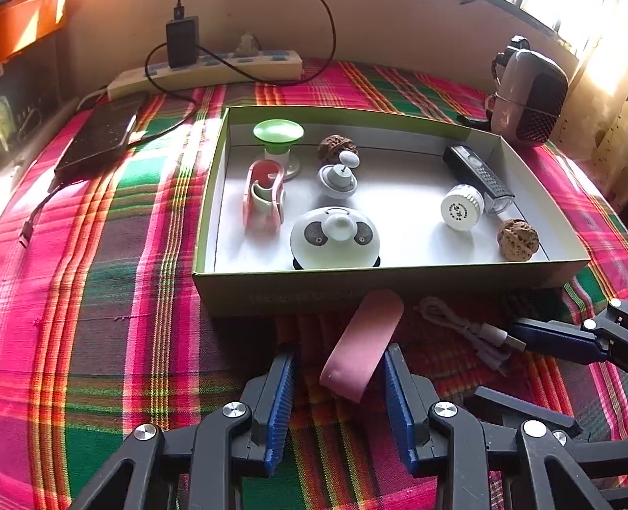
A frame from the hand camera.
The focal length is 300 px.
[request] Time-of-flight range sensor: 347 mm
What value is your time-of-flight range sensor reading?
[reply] 347 mm
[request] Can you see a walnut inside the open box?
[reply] Yes, there are walnuts in the box.
[request] the surface at [180, 288] or the shallow green-edged cardboard box seen at [376, 279] nearer to camera
[reply] The shallow green-edged cardboard box seen at [376, 279].
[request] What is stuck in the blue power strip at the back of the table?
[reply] A black plug, but the strip is white.
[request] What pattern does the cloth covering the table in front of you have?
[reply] It has a multicoloured plaid pattern with pink, green, red and dark bands.
